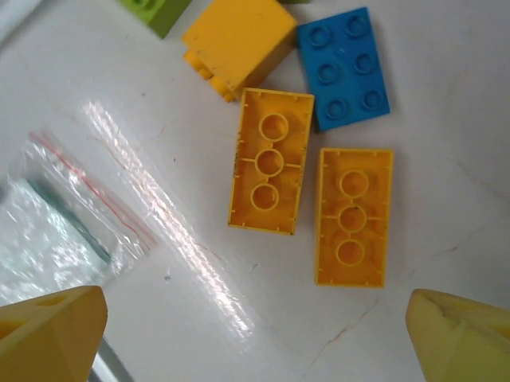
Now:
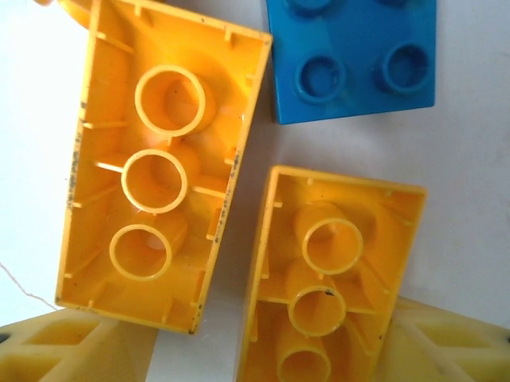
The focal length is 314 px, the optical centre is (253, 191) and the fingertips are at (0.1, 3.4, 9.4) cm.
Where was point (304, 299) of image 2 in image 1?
[344, 213]
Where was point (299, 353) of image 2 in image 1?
[346, 243]
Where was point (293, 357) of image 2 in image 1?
[343, 247]
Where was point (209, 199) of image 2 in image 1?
[291, 173]
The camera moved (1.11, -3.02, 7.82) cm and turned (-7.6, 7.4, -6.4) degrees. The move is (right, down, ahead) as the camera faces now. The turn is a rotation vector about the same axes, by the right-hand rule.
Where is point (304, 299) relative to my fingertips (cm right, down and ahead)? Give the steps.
Match in image 1: (344, 213)
Lens distortion: small
With the camera's turn undone = (344, 213) rotated by (7.6, -7.4, 6.4) degrees = (301, 179)
Shift in y = 179 - 299 = -120 px
Pixels from centre = 179 - 191 = -12 px
Depth = (focal length * move down - pixels from centre * move ahead) / shift = (314 * (-3.02) - (-12) * 7.82) / (-120) = (-948.28 - (-93.84)) / (-120) = -854.44 / (-120) = 7.1 cm
Right of the camera = (x - centre x) * depth / focal length = (304 - 253) * 7.1 / 314 = 1.2 cm
Down from the camera = (y - centre y) * depth / focal length = (299 - 191) * 7.1 / 314 = 2.4 cm
Offset = (right, down, depth) - fingertips = (1.2, 2.4, 7.1) - (0.1, 3.4, 9.4) = (1.1, -1.0, -2.3) cm
Between the fingers? no
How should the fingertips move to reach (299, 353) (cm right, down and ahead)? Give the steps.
Match in image 1: (346, 243)
Lens distortion: small
With the camera's turn undone = (346, 243) rotated by (7.6, -7.4, 6.4) degrees = (299, 207)
Shift in y = 207 - 353 = -146 px
Pixels from centre = 207 - 191 = 16 px
Depth = (focal length * move down - pixels from centre * move ahead) / shift = (314 * (-3.02) - 16 * 7.82) / (-146) = (-948.28 - 125.12) / (-146) = -1073.4 / (-146) = 7.4 cm
Right of the camera = (x - centre x) * depth / focal length = (299 - 253) * 7.4 / 314 = 1.1 cm
Down from the camera = (y - centre y) * depth / focal length = (353 - 191) * 7.4 / 314 = 3.8 cm
Offset = (right, down, depth) - fingertips = (1.1, 3.8, 7.4) - (0.1, 3.4, 9.4) = (1.0, 0.4, -2.0) cm
Between the fingers? yes
